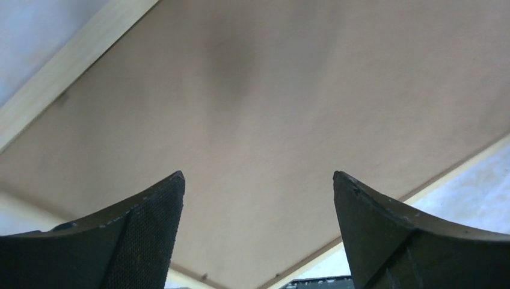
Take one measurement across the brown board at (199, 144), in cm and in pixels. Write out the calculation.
True size ~ 46.0 cm
Opposite edges: (11, 144), (488, 144)
Size in pixels = 488 - 11 = 477 px
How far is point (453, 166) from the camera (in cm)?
31.2
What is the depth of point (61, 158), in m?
0.192
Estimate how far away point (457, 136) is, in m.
0.283
